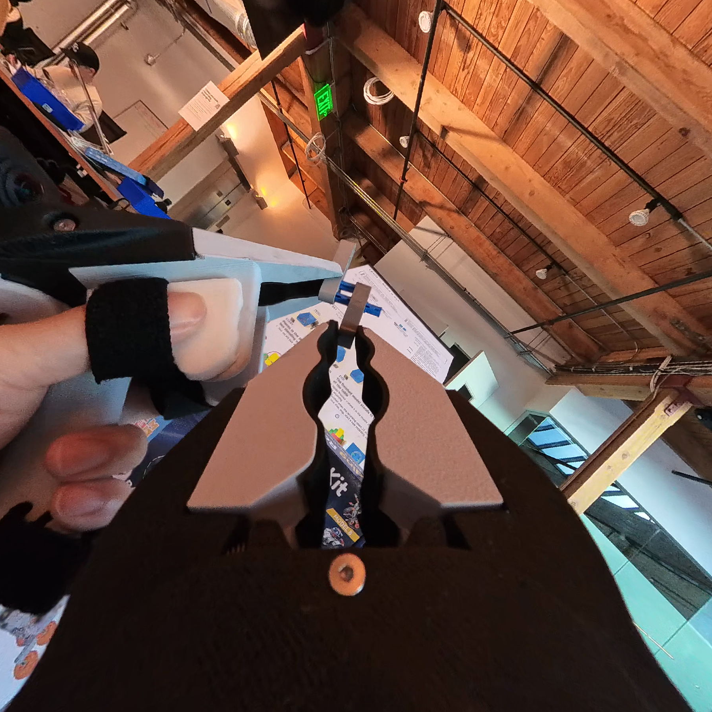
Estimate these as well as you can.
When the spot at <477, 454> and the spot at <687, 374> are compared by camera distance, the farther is the spot at <687, 374>.
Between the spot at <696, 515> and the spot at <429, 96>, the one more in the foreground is the spot at <429, 96>.
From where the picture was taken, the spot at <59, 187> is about 8.4ft away.
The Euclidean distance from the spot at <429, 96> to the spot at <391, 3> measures 2.6ft.
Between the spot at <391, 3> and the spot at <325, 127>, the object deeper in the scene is the spot at <325, 127>.
